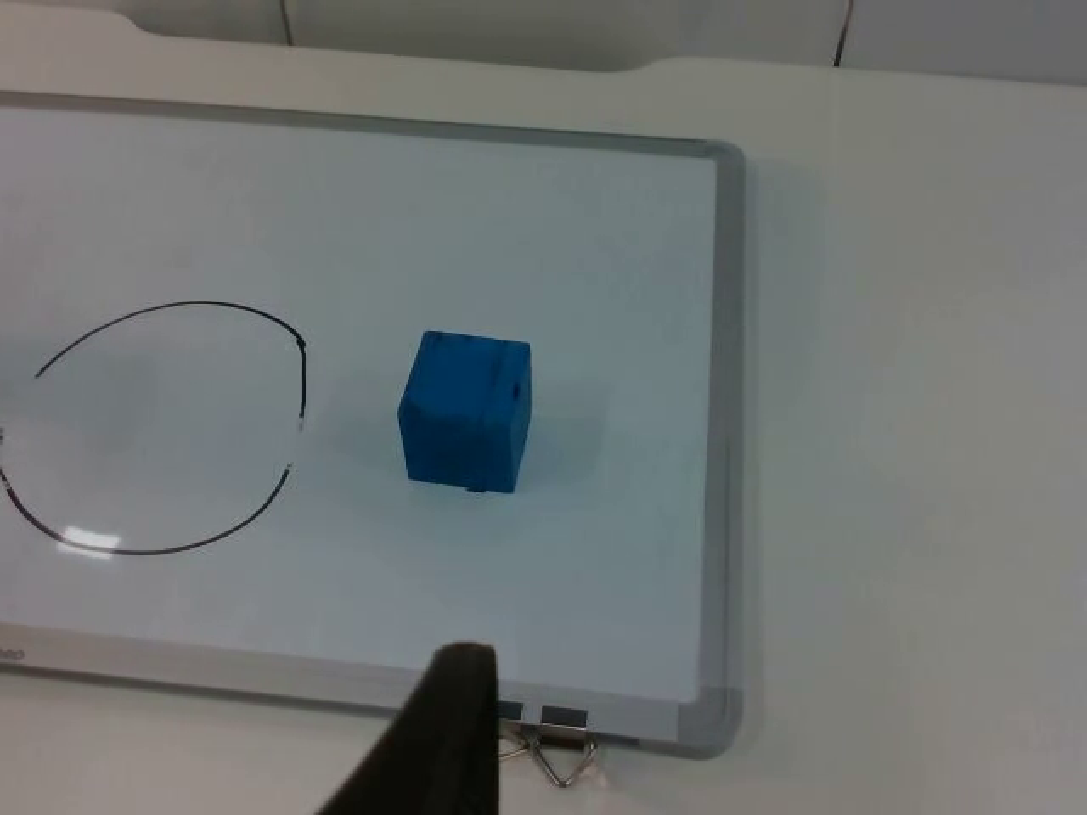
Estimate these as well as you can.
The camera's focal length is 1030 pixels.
Could a parallel gripper set to 10 cm close around the blue cube located at (467, 408)? (Y/N)
Y
The blue cube located at (467, 408) is how far from the camera? Use a full sentence.
The blue cube located at (467, 408) appears at a camera distance of 43.2 cm.
